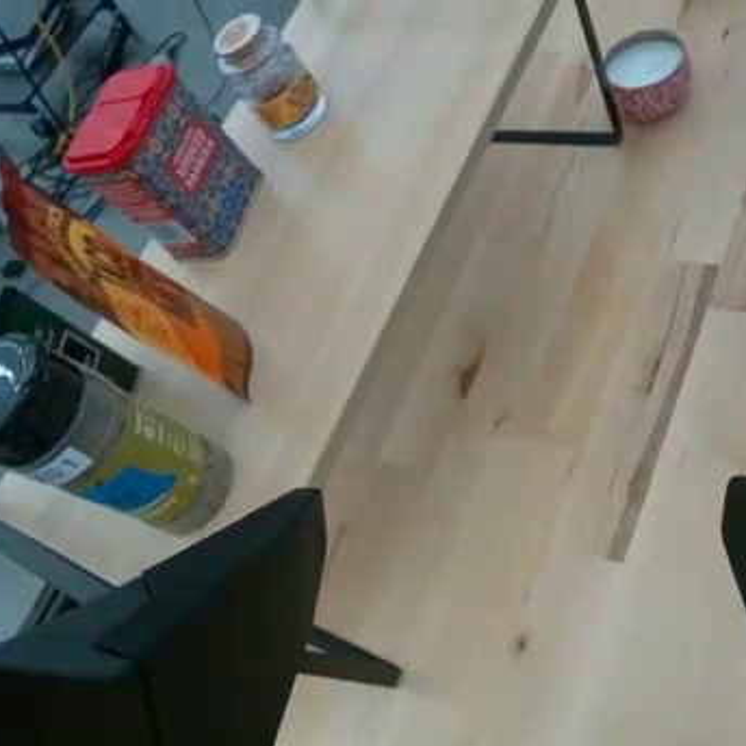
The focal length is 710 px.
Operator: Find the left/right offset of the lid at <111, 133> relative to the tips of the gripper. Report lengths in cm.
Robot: 17.8 centimetres left
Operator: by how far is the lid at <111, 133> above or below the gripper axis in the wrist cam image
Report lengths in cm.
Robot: 6.0 centimetres up
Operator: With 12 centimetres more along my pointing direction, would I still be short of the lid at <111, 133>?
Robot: Yes
